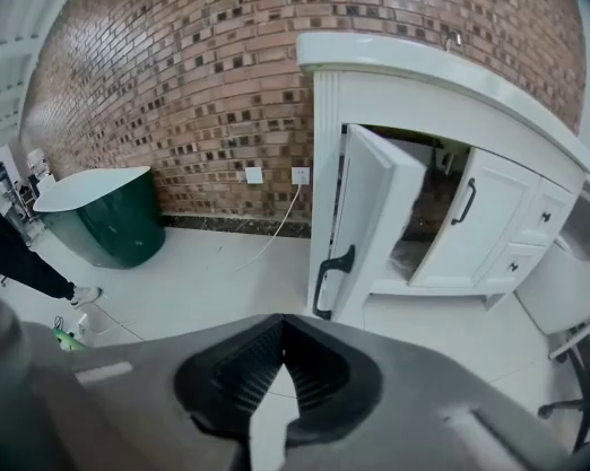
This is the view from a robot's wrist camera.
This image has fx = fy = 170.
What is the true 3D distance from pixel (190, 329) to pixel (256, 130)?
Looks like 95.9 cm.
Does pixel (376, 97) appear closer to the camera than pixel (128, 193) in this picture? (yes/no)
yes
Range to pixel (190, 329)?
About 62.4 cm.
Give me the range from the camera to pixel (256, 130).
The camera is 71.0 cm from pixel (256, 130).
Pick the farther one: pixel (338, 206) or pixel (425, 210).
Pixel (425, 210), by depth.
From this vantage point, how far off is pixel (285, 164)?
It's about 80.3 cm away.
